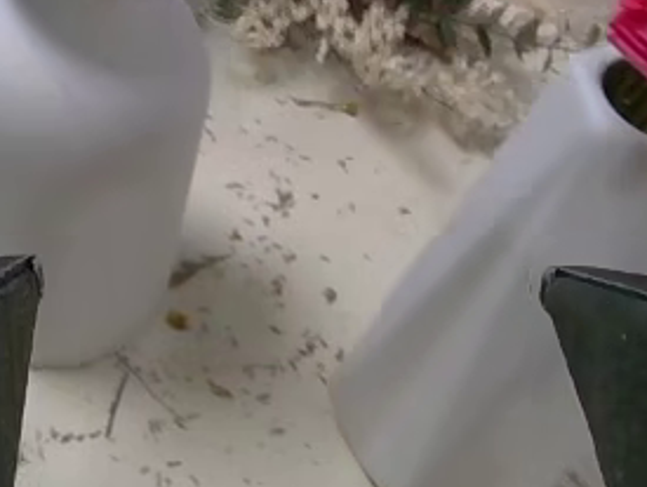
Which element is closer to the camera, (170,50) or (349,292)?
(170,50)

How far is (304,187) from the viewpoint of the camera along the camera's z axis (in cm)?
37.2

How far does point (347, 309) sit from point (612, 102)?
146mm

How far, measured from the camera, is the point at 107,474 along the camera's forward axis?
0.275 metres

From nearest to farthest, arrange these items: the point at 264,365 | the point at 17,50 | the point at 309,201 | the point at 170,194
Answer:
the point at 17,50 < the point at 170,194 < the point at 264,365 < the point at 309,201

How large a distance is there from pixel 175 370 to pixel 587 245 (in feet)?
0.473

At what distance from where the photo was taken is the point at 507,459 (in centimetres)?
26.7

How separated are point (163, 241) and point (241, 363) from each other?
6.3 cm

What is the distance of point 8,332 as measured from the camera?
0.087 metres

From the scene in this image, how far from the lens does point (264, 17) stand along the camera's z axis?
40.0 cm

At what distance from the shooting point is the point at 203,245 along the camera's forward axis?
1.111ft

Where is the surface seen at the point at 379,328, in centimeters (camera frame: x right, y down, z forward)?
(1.6, 2.5, 27.7)

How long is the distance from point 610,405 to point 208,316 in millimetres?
235

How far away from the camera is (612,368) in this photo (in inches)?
3.72

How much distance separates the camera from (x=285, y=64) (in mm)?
414

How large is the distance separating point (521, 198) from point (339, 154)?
6.80 inches

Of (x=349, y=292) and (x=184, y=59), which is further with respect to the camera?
(x=349, y=292)

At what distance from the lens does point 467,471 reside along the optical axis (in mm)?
270

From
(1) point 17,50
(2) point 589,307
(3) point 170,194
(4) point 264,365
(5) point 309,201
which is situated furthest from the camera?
(5) point 309,201

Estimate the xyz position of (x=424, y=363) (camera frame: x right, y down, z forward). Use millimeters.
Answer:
(27, 32, 258)

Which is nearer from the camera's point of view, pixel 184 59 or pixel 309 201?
pixel 184 59

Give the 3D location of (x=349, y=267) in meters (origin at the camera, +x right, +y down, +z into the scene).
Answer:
(0.009, 0.009, 0.353)

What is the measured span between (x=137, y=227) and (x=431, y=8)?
0.686 feet
